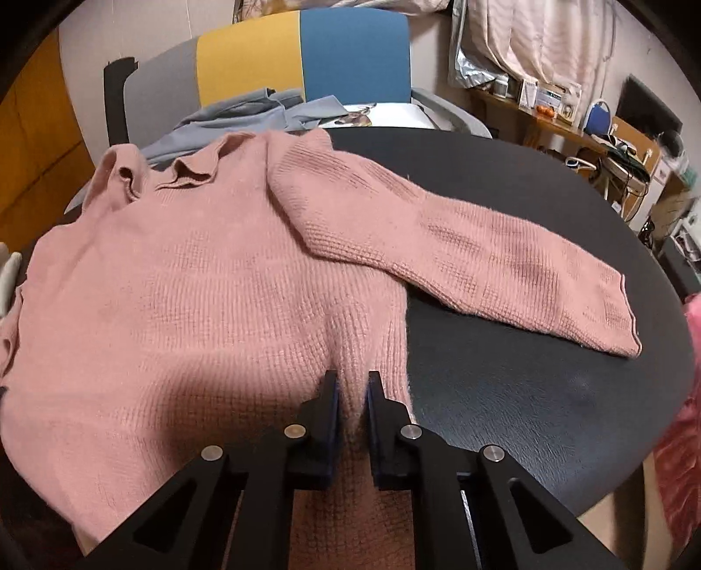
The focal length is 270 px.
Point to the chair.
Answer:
(307, 57)

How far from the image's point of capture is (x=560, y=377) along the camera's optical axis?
0.450ft

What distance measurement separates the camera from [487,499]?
0.051 meters

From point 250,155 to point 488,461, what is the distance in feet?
1.069

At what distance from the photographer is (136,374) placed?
110mm

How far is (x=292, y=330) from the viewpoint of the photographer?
0.423ft

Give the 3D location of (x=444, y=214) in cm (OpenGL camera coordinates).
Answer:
(7.5, 7.4, -19.7)

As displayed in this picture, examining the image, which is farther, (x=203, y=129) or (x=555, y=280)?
(x=203, y=129)

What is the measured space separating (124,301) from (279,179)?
0.150 m

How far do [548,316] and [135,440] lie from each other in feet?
0.833

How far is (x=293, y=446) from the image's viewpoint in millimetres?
69

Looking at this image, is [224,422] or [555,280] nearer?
[224,422]

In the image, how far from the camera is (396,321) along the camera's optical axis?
0.436 ft

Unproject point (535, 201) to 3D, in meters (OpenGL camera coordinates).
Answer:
(0.256, 0.146, -0.285)

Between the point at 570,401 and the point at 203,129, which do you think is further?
the point at 203,129

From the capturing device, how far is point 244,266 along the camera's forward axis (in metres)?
0.157

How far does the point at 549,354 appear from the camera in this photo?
0.146 meters

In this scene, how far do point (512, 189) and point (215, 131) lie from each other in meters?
0.784
